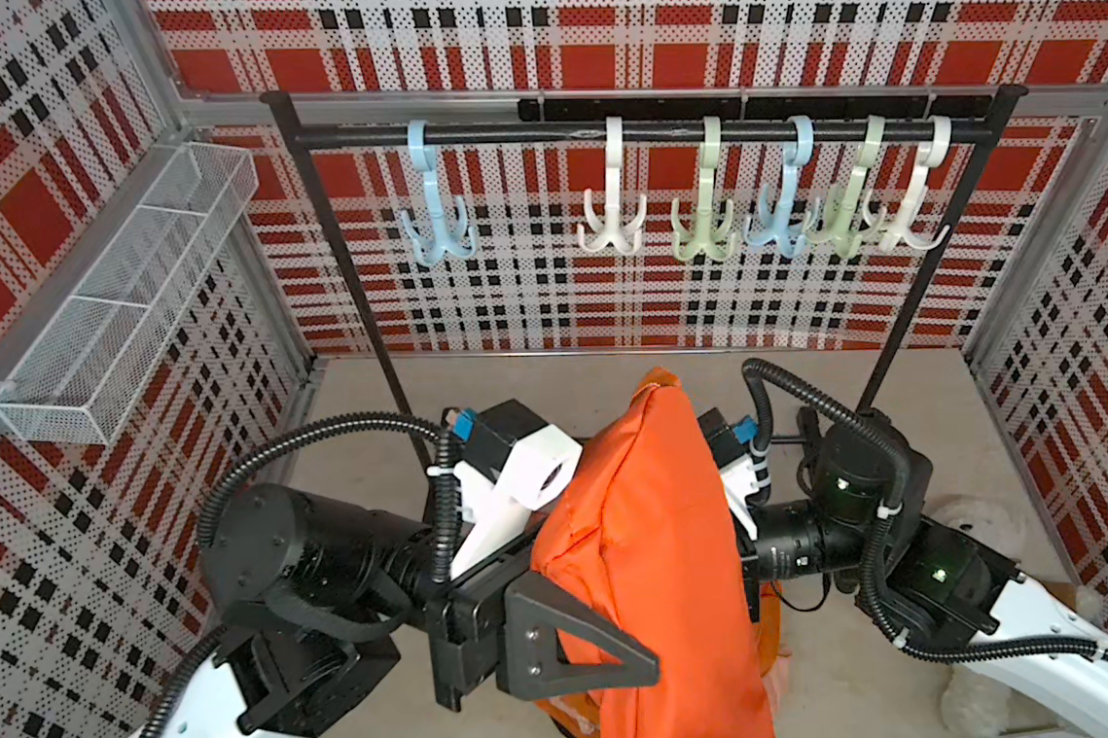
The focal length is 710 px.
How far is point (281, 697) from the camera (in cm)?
39.6
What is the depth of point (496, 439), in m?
0.329
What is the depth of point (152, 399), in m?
0.874
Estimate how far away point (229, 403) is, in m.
1.060
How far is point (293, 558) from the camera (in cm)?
33.2
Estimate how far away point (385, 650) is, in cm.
41.8
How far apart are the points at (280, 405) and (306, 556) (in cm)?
99.4
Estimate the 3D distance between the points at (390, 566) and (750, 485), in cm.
25.8
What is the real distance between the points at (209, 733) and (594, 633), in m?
0.235
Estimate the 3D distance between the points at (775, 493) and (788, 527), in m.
0.026
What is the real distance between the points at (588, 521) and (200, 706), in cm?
25.7
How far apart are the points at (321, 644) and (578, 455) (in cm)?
18.3
